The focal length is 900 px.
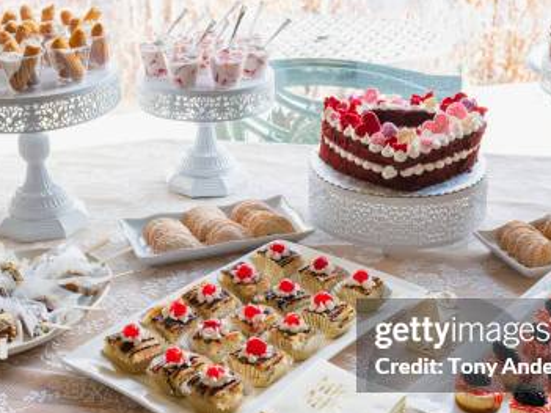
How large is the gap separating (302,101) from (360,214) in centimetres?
118

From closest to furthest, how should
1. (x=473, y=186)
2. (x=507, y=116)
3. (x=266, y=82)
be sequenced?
(x=473, y=186)
(x=266, y=82)
(x=507, y=116)

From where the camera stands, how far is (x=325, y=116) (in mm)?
1837

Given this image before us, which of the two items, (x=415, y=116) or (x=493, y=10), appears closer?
(x=415, y=116)

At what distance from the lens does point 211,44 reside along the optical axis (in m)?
2.07

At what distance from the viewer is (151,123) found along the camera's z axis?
4542mm

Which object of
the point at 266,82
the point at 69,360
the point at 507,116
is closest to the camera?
the point at 69,360

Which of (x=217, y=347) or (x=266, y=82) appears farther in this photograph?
(x=266, y=82)

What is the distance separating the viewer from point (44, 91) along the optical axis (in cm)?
184

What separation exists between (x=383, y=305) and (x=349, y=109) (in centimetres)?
44

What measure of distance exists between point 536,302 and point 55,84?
1.05 meters

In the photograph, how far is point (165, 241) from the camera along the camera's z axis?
6.01 feet

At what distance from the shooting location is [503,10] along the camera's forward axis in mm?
4821

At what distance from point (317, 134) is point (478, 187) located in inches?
46.5

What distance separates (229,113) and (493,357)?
86cm

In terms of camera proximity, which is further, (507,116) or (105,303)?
(507,116)

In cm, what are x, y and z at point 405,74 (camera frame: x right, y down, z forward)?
(41, -41, 282)

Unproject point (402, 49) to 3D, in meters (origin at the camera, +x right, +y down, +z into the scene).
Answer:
(0.45, -0.56, 3.22)

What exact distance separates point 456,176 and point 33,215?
2.98ft

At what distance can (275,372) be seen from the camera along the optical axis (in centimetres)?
144

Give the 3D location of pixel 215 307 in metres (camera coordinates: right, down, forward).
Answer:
(-0.11, 0.18, 1.60)

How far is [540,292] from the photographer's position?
165cm

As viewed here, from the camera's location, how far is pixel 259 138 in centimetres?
320
